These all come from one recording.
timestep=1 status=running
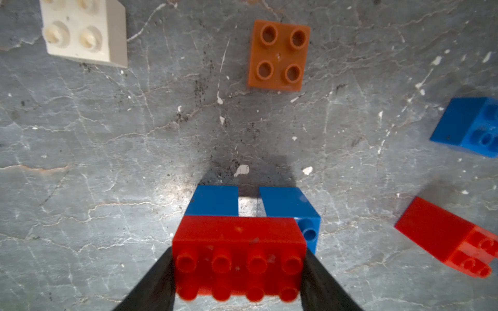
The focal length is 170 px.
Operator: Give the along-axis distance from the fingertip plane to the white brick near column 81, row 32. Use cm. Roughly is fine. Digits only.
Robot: 4
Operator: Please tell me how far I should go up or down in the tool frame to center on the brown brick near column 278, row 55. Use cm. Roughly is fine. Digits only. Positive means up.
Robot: 9
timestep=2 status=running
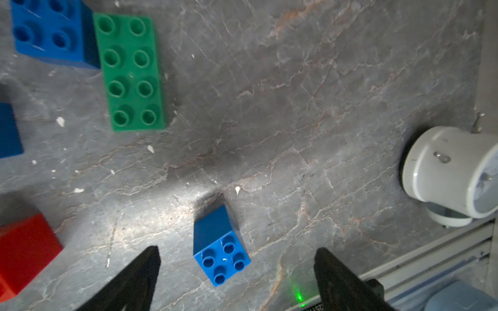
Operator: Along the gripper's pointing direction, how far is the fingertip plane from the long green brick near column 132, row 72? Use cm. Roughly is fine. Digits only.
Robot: 6
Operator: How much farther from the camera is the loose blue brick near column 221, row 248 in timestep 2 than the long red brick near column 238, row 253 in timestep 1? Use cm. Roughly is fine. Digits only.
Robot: 4
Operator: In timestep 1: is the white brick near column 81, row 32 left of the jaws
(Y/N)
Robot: Y
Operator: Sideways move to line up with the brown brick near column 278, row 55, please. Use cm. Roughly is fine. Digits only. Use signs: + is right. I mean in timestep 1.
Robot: 2
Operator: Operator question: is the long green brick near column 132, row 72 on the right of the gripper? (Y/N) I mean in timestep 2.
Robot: N
